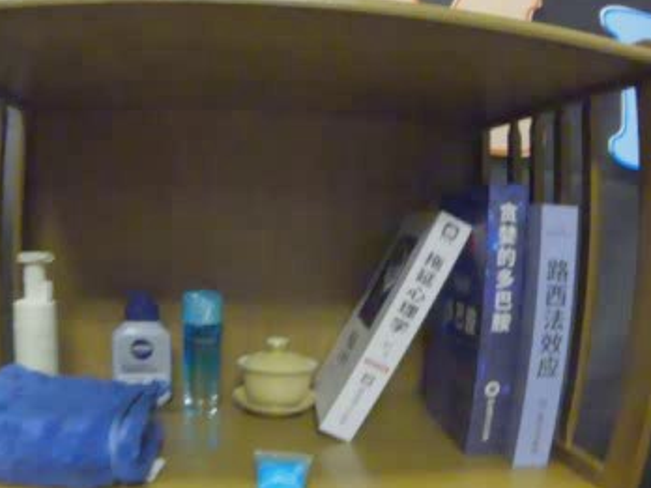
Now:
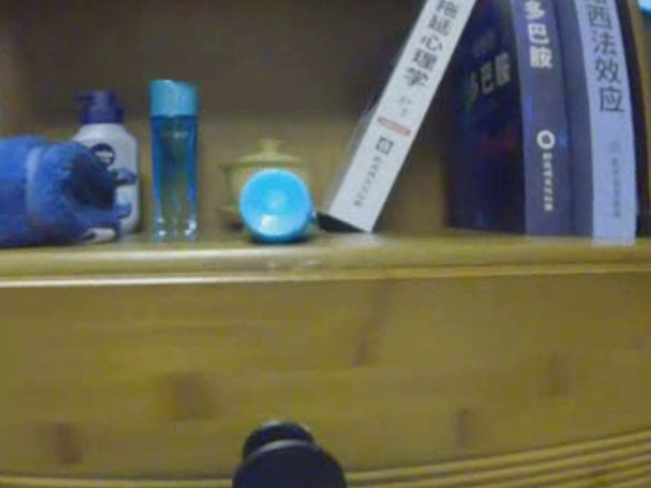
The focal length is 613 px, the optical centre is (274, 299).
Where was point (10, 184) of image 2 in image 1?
[99, 455]
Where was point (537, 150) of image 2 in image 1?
[484, 396]
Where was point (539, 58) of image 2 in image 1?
[500, 323]
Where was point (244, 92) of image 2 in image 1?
[260, 270]
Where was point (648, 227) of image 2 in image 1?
[557, 456]
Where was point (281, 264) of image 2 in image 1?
out of view
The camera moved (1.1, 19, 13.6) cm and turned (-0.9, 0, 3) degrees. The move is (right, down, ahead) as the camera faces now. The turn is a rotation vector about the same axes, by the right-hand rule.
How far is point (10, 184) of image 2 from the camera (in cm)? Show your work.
In image 1: (99, 455)
Lens distortion: too large to triangulate
Depth ≈ 27.2 cm
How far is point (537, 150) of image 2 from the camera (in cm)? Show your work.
In image 1: (484, 396)
Lens distortion: too large to triangulate
Depth ≈ 37.1 cm
